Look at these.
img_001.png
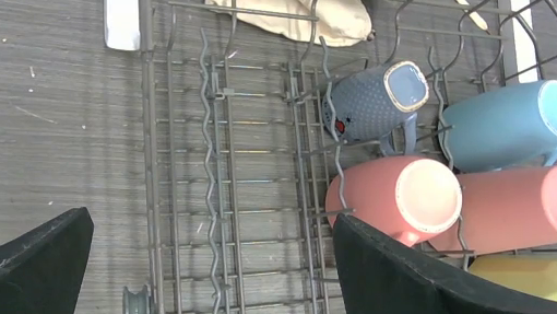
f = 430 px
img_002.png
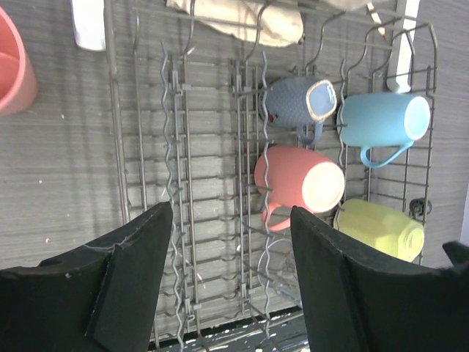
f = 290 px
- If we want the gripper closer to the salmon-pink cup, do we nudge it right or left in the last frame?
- left
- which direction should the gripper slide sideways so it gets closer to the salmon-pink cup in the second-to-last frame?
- right
